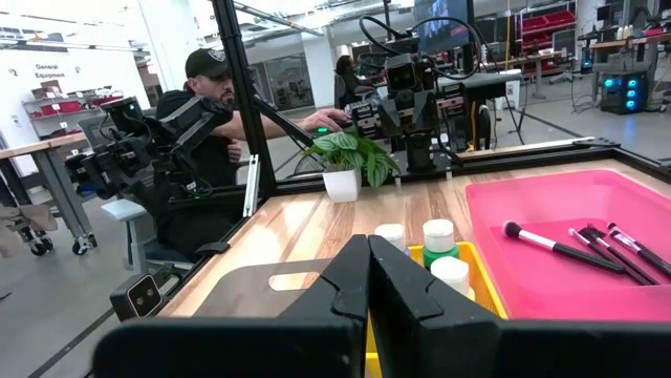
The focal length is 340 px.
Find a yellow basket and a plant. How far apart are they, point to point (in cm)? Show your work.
Yellow basket: at (480, 284), depth ≈ 31.5 cm
Plant: at (350, 152), depth ≈ 65.0 cm
Gap in the image plane ≈ 19.0 cm
Depth gap = 65.0 − 31.5 = 33.5 cm
Straight-line distance = √(gap in the image plane² + depth gap²) = √(19.0² + 33.5²) = 38.5 cm
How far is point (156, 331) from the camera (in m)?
0.04
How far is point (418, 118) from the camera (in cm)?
54.7
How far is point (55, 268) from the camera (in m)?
2.97
